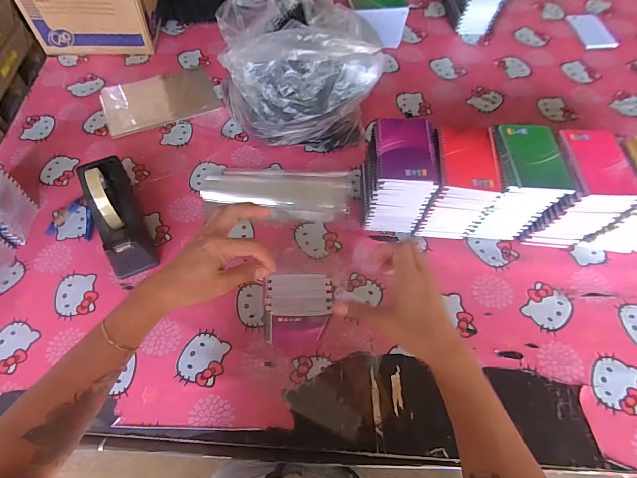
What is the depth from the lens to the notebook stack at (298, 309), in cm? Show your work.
Edge pixels: (263, 304), (333, 304)
True span across the line of sight ≈ 10.5 cm
Span in the image = 333 - 263 = 70 px
Focal length ≈ 350 px
Depth = focal length * true span / span in the image = 350 * 10.5 / 70 = 52.5 cm
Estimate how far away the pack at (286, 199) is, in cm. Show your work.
Edge pixels: (199, 191), (352, 197)
True span across the line of sight ≈ 31.4 cm
Span in the image = sqrt((352 - 199)^2 + (197 - 191)^2) = 153 px
Depth = focal length * true span / span in the image = 350 * 31.4 / 153 = 71.8 cm
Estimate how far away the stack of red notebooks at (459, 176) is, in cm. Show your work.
Edge pixels: (477, 128), (453, 239)
True span across the line of sight ≈ 19.6 cm
Span in the image = sqrt((477 - 453)^2 + (239 - 128)^2) = 114 px
Depth = focal length * true span / span in the image = 350 * 19.6 / 114 = 60.2 cm
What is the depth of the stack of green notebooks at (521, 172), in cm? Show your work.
Edge pixels: (512, 124), (512, 240)
True span across the line of sight ≈ 20.0 cm
Span in the image = 240 - 124 = 116 px
Depth = focal length * true span / span in the image = 350 * 20.0 / 116 = 60.3 cm
